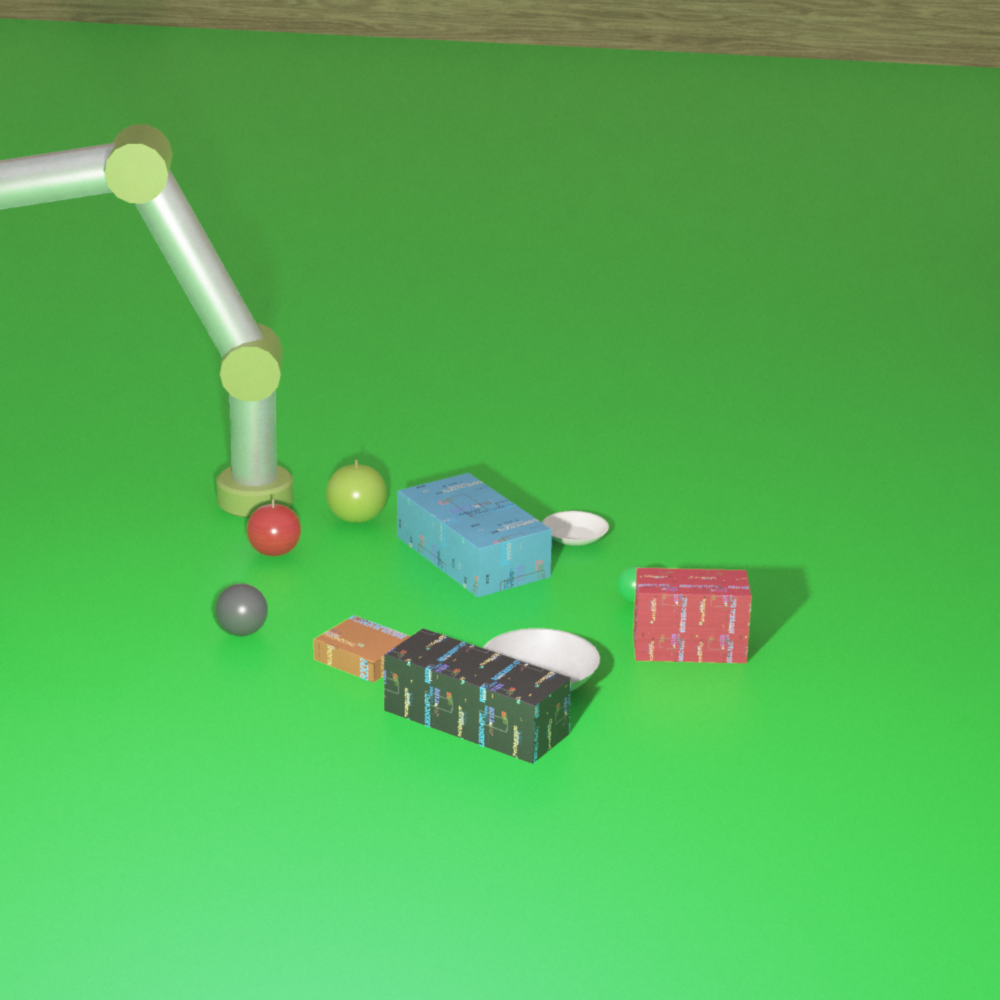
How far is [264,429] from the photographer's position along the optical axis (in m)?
2.77

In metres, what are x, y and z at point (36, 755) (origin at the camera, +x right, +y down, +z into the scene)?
(-0.454, 0.250, 2.304)

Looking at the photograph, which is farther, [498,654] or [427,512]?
[427,512]

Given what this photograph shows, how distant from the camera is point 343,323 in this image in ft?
11.07

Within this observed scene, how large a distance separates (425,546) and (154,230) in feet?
1.55

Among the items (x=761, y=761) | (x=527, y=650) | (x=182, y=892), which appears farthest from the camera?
(x=527, y=650)

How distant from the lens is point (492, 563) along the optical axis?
2614 mm

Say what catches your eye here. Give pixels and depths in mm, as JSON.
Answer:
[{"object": "box", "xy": [474, 534], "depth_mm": 2626}]

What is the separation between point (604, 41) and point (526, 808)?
2.85 metres

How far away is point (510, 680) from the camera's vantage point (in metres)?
2.32

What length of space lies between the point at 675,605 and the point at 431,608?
0.29 m

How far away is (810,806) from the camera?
224.9 cm

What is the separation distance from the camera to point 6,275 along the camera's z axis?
11.568 feet

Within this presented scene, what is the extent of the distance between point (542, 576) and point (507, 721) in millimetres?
383

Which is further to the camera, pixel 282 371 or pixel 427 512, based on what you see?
pixel 282 371

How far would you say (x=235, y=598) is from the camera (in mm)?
2499

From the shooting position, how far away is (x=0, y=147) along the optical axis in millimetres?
4107

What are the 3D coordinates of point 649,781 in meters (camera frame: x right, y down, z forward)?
(0.145, 0.273, 2.283)
